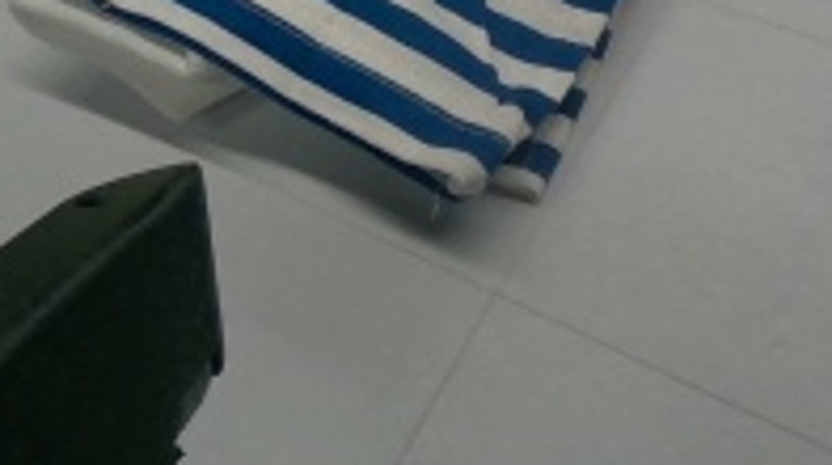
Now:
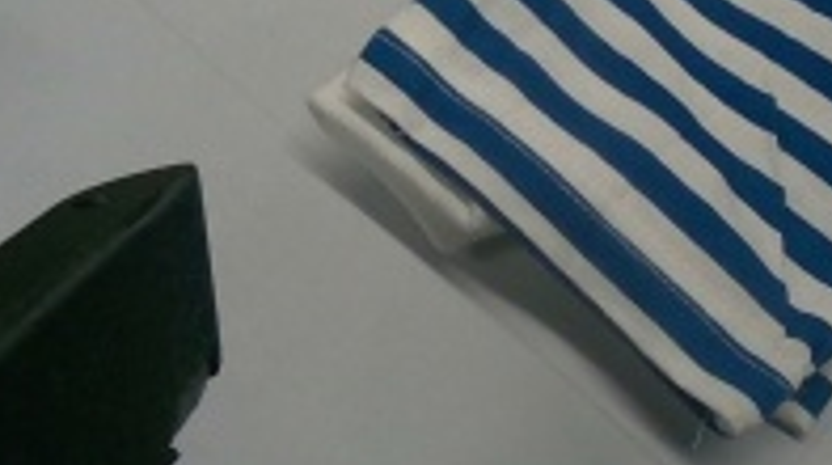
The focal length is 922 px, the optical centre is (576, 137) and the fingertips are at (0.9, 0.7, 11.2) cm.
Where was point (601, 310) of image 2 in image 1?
[327, 120]
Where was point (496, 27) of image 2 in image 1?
out of view
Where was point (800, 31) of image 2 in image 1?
out of view
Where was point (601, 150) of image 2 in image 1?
out of view
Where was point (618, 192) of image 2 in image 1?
[327, 17]
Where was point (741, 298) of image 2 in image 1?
[454, 82]
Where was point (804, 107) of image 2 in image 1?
out of view
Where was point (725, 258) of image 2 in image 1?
[436, 54]
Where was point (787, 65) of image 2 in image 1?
out of view
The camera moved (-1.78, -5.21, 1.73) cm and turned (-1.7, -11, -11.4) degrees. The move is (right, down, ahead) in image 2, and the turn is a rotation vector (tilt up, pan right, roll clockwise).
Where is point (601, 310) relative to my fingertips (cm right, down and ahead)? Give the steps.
Same point in image 1: (327, 120)
Lens distortion: small
Corrected for the turn = (327, 120) rotated by (1.7, 11, 11.4) degrees = (519, 63)
Disparity in y = 63 - 310 = -247 px
Pixels from centre = 63 - 137 = -74 px
Depth = (focal length * move down - pixels from centre * move ahead) / disparity = (922 * (-5.21) - (-74) * 1.73) / (-247) = (-4803.62 - (-128.02)) / (-247) = -4675.6 / (-247) = 18.9 cm
Right of the camera = (x - centre x) * depth / focal length = (601 - 576) * 18.9 / 922 = 0.5 cm
Down from the camera = (y - centre y) * depth / focal length = (310 - 137) * 18.9 / 922 = 3.5 cm
Offset = (right, down, depth) - fingertips = (0.5, 3.5, 18.9) - (0.9, 0.7, 11.2) = (-0.4, 2.8, 7.7) cm
Between the fingers? no
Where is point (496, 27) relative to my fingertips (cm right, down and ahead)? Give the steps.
Same point in image 1: out of view, so can't triangulate
Estimated depth ~ 21.8 cm
Right of the camera = (x - centre x) * depth / focal length = (496 - 576) * 21.8 / 922 = -1.9 cm
Down from the camera = (y - centre y) * depth / focal length = (27 - 137) * 21.8 / 922 = -2.6 cm
Offset = (right, down, depth) - fingertips = (-1.9, -2.6, 21.8) - (0.9, 0.7, 11.2) = (-2.8, -3.3, 10.6) cm
Between the fingers? no
